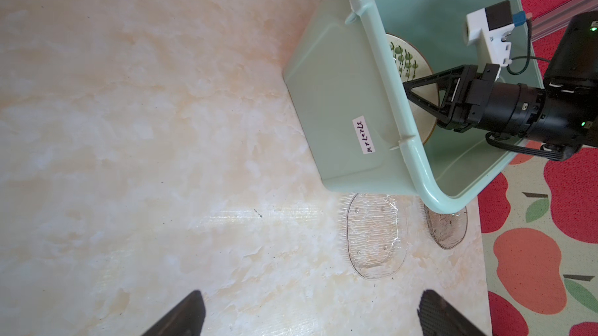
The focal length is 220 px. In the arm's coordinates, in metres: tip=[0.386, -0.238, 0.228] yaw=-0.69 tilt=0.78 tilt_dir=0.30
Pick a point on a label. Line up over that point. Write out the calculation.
Label: at (364, 134)
Spot straight below the gripper: (228, 243)
Offset right in the image ≈ 0.110 m
Offset up in the image ≈ 0.112 m
Image right, in the arm's axes = (cos(yaw), sin(yaw)) = (cos(-0.69), sin(-0.69)) = (0.771, -0.637)
Image up, in the arm's axes = (-sin(yaw), cos(yaw)) = (0.637, 0.771)
Move = offset right × image right + offset up × image up = 0.110 × (0.771, -0.637) + 0.112 × (0.637, 0.771) = (0.156, 0.016) m
Target = tip + move = (0.386, -0.238) + (0.156, 0.016) = (0.542, -0.222) m
Length of the move = √(0.156² + 0.016²) = 0.157 m
Lined up to begin with (within 0.02 m)? 0.157 ≥ 0.02, so no
